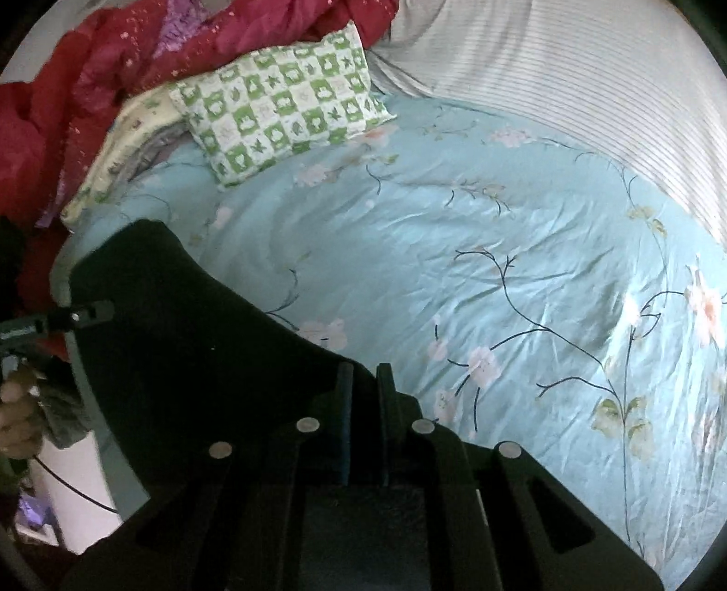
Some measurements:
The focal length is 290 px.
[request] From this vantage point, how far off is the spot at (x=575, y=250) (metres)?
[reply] 0.203
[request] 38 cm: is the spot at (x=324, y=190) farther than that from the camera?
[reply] No.
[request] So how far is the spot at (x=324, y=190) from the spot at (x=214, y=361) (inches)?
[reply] 7.1
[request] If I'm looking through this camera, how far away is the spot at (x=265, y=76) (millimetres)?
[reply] 283
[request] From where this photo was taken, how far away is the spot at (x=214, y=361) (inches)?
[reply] 5.5
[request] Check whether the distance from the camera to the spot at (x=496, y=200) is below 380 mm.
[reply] Yes.
